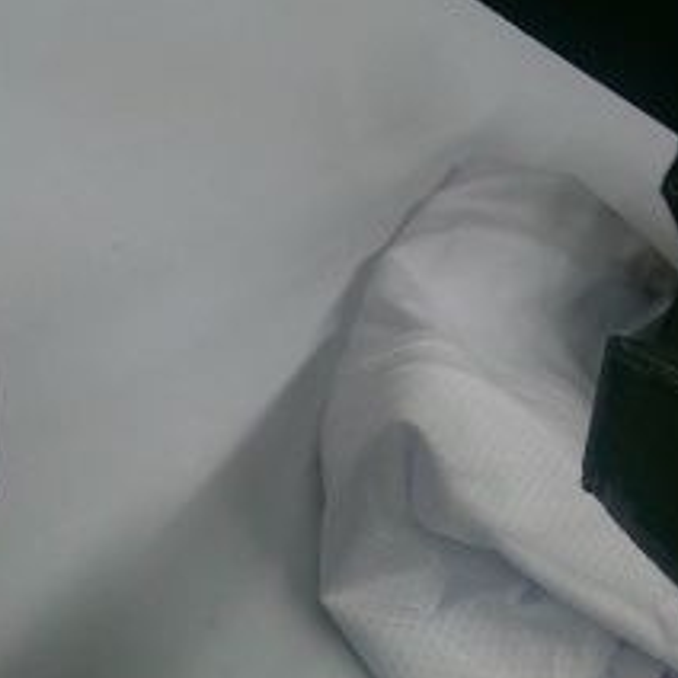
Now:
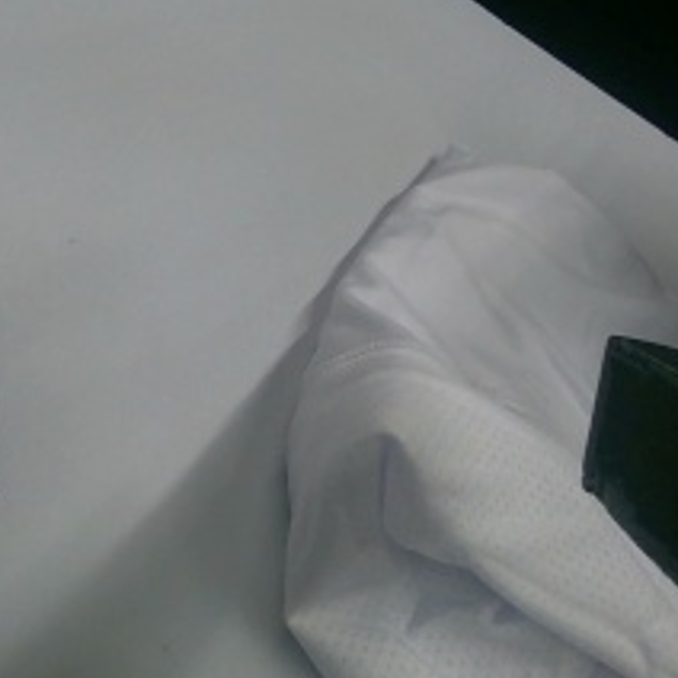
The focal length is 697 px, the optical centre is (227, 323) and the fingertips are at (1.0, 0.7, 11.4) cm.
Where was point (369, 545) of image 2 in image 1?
[398, 528]
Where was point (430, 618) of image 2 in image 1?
[458, 599]
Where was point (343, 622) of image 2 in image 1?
[376, 601]
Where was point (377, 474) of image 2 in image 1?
[404, 461]
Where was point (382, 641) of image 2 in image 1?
[413, 619]
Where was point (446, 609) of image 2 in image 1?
[473, 590]
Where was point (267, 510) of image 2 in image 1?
[301, 496]
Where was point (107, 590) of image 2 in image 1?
[152, 569]
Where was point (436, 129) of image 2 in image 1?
[455, 138]
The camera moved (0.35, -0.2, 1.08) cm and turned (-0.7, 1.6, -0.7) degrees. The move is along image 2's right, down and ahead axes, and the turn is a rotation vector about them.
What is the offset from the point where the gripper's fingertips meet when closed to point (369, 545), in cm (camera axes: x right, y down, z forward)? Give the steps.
Match in image 1: (398, 528)
Lens distortion: small
Without the rotation = (398, 528) rotated by (0.7, -1.6, 0.7) degrees = (375, 519)
Disparity in y = 519 - 545 = -26 px
Pixels from centre = 519 - 323 = 196 px
Depth = (focal length · move down - pixels from centre · move ahead) / disparity = (697 · (-0.2) - 196 · 1.08) / (-26) = (-139.4 - 211.68) / (-26) = -351.08 / (-26) = 13.5 cm
Right of the camera = (x - centre x) · depth / focal length = (369 - 227) · 13.5 / 697 = 2.8 cm
Down from the camera = (y - centre y) · depth / focal length = (545 - 323) · 13.5 / 697 = 4.3 cm
From the fingertips = (right, down, depth) - fingertips = (2.8, 4.3, 13.5) - (1.0, 0.7, 11.4) = (1.8, 3.6, 2.1) cm
If I closed now, would that point be between the fingertips? no
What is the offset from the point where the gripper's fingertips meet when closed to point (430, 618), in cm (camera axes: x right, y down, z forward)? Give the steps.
Match in image 1: (458, 599)
Lens distortion: small
Without the rotation = (458, 599) rotated by (0.7, -1.6, 0.7) degrees = (432, 589)
Disparity in y = 589 - 618 = -29 px
Pixels from centre = 589 - 323 = 266 px
Depth = (focal length · move down - pixels from centre · move ahead) / disparity = (697 · (-0.2) - 266 · 1.08) / (-29) = (-139.4 - 287.28) / (-29) = -426.68 / (-29) = 14.7 cm
Right of the camera = (x - centre x) · depth / focal length = (430 - 227) · 14.7 / 697 = 4.3 cm
Down from the camera = (y - centre y) · depth / focal length = (618 - 323) · 14.7 / 697 = 6.2 cm
From the fingertips = (right, down, depth) - fingertips = (4.3, 6.2, 14.7) - (1.0, 0.7, 11.4) = (3.3, 5.5, 3.3) cm
If I closed now, would that point be between the fingertips? no
